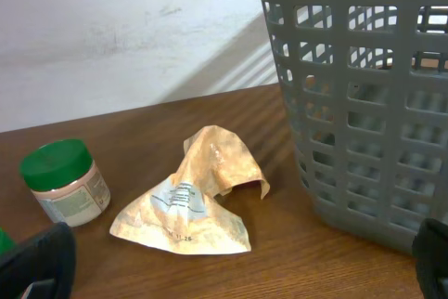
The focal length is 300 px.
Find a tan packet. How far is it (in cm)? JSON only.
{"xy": [173, 220], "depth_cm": 27.8}
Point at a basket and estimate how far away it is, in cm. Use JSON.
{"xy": [415, 45], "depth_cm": 15.3}
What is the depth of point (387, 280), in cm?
25.3
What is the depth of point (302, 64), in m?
0.200
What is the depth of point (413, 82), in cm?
16.6
